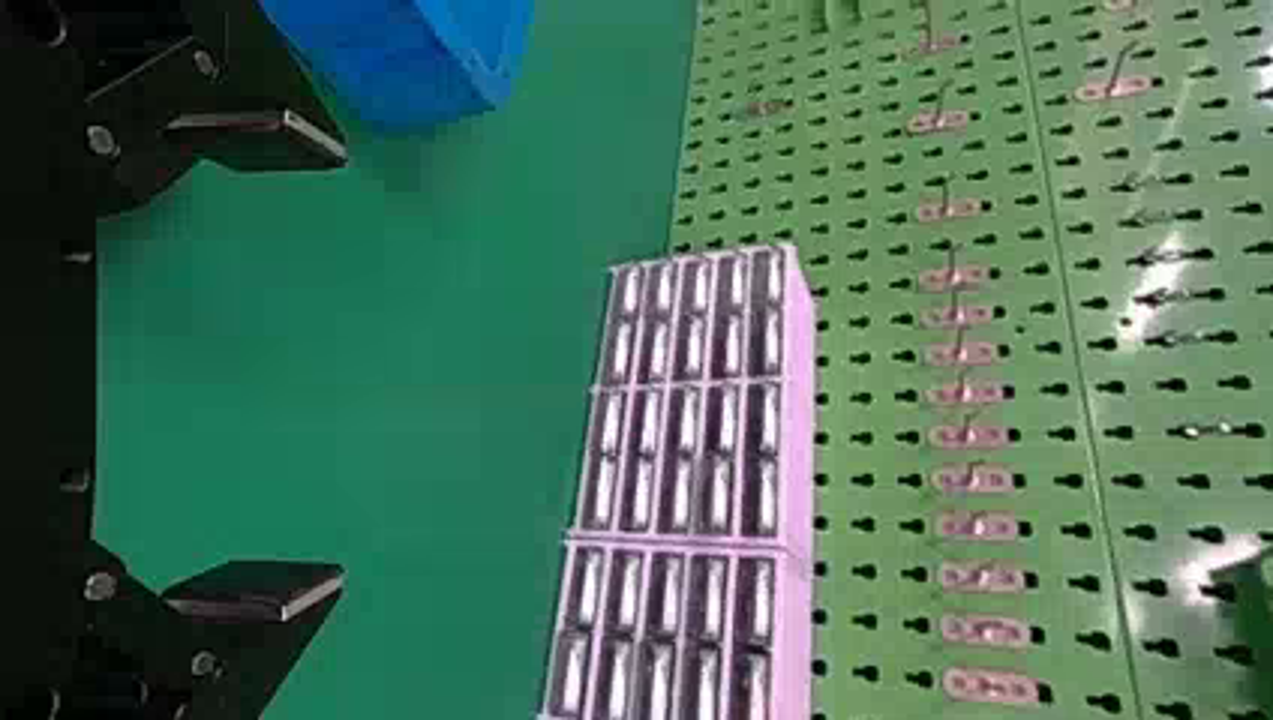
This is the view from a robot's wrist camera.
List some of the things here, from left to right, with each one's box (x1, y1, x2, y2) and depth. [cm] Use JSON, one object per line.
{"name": "blue plastic bin", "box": [261, 0, 531, 129], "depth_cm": 40.9}
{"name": "green perforated metal panel", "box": [673, 0, 1273, 720], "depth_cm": 77.5}
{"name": "metal pegboard hook", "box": [733, 78, 793, 123], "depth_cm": 103.8}
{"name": "metal pegboard hook", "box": [907, 78, 970, 135], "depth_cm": 89.1}
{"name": "metal pegboard hook", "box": [916, 174, 982, 222], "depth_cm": 82.9}
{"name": "metal pegboard hook", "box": [919, 240, 991, 294], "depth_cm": 77.8}
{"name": "metal pegboard hook", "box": [922, 282, 997, 330], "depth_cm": 76.5}
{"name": "metal pegboard hook", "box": [928, 363, 1009, 405], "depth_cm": 72.7}
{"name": "metal pegboard hook", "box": [928, 405, 1012, 450], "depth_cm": 70.6}
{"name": "metal pegboard hook", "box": [1075, 39, 1153, 102], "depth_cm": 80.5}

